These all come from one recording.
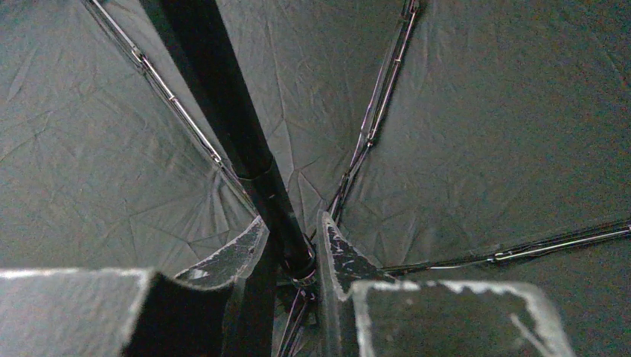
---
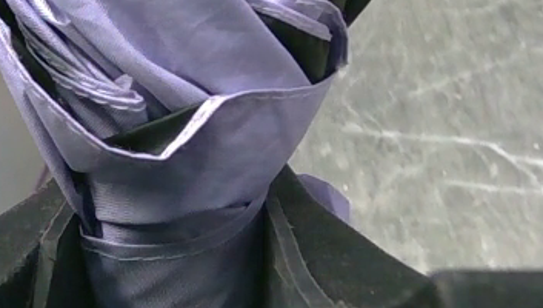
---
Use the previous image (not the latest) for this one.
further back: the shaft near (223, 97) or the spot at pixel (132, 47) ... spot at pixel (132, 47)
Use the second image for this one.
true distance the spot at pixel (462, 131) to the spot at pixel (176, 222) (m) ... 0.394
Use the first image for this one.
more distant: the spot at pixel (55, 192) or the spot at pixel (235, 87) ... spot at pixel (55, 192)
